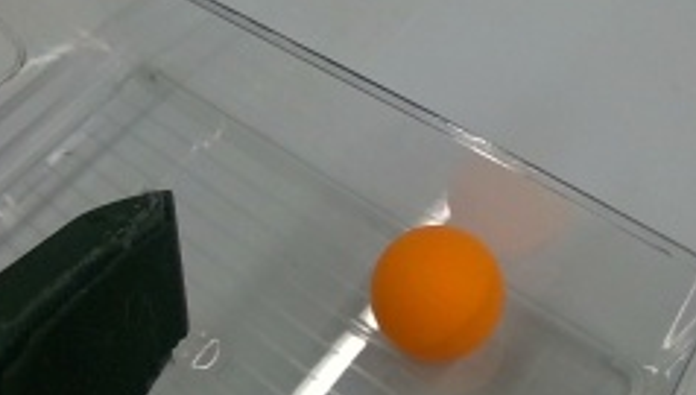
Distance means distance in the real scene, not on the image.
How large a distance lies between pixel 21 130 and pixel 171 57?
7.4 cm

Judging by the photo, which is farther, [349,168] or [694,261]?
[349,168]

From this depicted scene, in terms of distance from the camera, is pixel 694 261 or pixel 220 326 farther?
pixel 220 326

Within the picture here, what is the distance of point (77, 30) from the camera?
312 mm

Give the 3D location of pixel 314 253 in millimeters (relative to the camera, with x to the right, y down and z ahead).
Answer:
(-11, 20, 242)

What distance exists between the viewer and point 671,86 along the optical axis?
0.797ft

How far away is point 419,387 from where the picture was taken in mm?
208

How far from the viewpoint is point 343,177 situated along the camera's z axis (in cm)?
25.7

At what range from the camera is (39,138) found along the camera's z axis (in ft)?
1.007

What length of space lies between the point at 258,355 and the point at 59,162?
0.136 m

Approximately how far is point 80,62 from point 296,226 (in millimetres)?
156

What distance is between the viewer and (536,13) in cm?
27.8

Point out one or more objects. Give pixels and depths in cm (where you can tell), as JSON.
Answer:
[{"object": "clear plastic tray", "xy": [577, 206]}, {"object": "small orange ball", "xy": [437, 294], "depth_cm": 18.1}]

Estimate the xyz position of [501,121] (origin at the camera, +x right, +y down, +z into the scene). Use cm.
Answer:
(6.3, -3.1, 25.4)

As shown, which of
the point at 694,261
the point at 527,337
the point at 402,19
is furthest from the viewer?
the point at 402,19

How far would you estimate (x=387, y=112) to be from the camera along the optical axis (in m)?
0.175

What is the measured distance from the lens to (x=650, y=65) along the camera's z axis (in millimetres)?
250

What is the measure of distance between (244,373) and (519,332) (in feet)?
0.310
